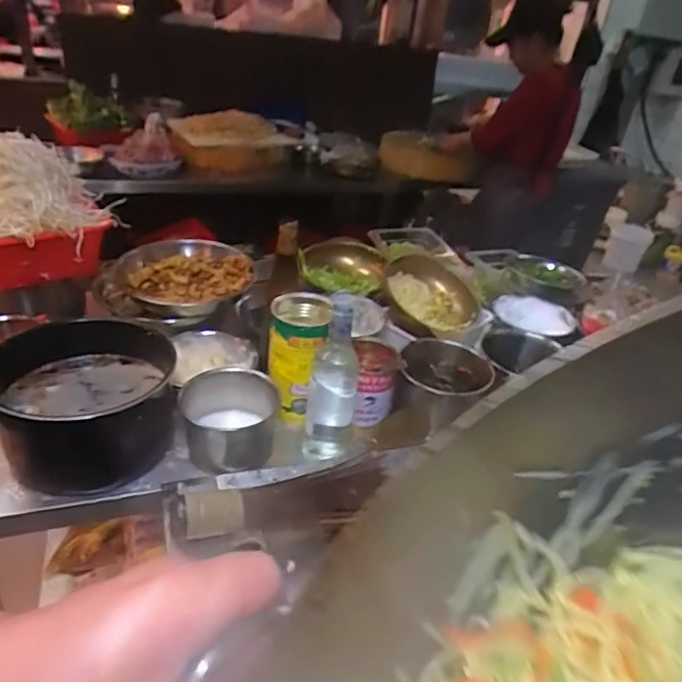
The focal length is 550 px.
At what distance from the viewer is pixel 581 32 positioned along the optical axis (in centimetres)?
188.5

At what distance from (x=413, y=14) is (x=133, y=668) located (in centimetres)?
286.6

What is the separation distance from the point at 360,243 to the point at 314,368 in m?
0.52

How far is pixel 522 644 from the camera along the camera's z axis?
1.043 ft

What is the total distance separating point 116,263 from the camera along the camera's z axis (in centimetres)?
101.9

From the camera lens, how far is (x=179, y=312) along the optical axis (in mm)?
956

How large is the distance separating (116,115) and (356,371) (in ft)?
4.47

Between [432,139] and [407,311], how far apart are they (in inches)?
52.35

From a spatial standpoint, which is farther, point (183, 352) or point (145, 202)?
point (145, 202)

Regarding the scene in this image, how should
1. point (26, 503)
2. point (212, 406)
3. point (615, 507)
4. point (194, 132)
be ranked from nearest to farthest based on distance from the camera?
point (615, 507) → point (26, 503) → point (212, 406) → point (194, 132)

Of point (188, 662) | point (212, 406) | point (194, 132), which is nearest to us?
point (188, 662)

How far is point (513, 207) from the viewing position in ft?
5.83

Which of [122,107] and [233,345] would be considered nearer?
[233,345]

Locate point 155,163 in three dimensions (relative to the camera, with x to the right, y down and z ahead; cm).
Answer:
(-57.1, -54.6, 170.1)

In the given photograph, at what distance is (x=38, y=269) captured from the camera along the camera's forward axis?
2.768 ft

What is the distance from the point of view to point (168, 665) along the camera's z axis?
0.586 feet

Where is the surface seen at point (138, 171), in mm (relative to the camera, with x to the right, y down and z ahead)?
(-619, -518, 1690)

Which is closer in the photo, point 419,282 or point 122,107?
point 419,282

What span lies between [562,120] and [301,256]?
3.366 ft

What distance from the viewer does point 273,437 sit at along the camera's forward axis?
2.888 ft

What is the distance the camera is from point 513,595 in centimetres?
32.0

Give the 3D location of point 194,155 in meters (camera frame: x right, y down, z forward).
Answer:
(-0.444, -0.563, 1.678)

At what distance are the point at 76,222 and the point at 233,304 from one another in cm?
32.2
